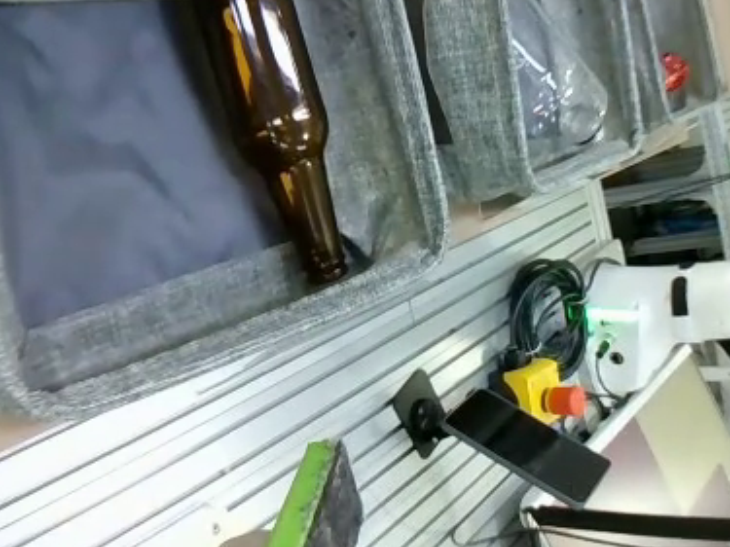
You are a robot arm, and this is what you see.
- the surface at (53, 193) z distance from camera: 0.325m
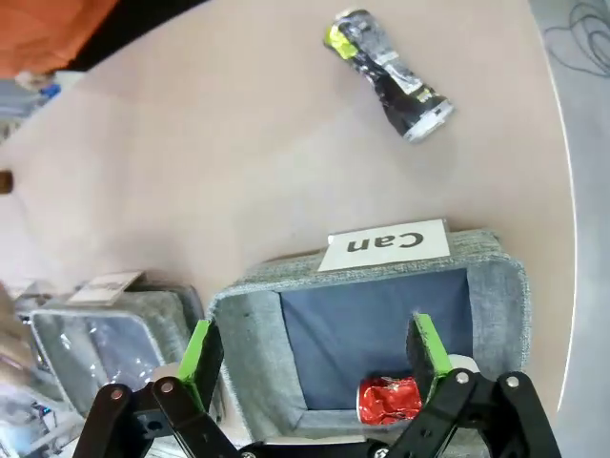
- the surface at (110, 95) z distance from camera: 0.425m
